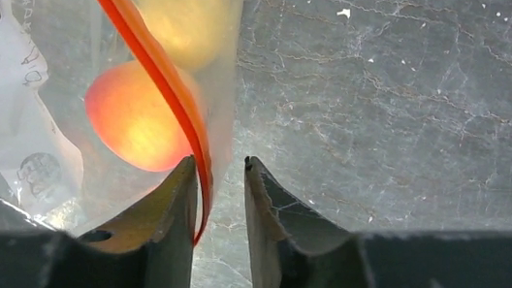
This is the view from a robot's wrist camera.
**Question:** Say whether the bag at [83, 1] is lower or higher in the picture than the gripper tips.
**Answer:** Higher

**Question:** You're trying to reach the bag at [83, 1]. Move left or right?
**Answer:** Left

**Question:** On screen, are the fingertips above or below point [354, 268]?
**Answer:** Above

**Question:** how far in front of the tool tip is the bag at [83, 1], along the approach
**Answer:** 21.3 cm

